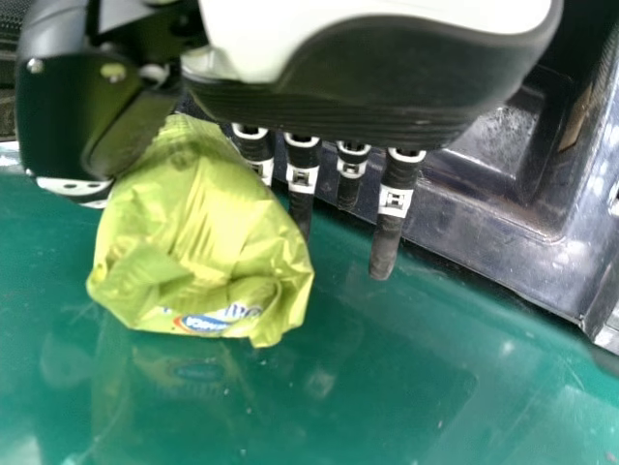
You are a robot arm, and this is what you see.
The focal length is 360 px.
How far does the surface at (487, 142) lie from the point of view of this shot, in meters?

0.46 meters

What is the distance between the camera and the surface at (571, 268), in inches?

7 inches

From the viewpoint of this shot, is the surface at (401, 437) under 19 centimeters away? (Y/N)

Y

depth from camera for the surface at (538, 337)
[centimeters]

17 centimeters

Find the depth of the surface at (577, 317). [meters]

0.18 meters

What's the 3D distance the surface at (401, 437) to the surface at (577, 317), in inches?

6 inches

